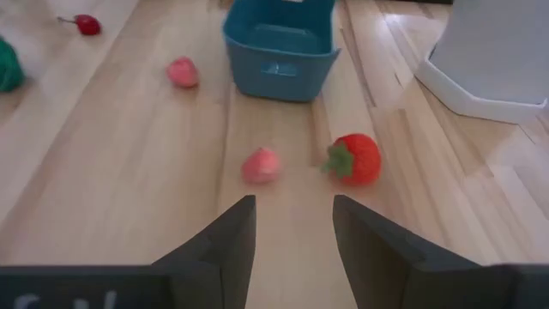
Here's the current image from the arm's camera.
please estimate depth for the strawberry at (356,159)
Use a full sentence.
The depth of the strawberry at (356,159) is 19.9 cm.
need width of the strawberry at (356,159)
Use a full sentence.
Width-wise, the strawberry at (356,159) comes in at 3.7 cm.
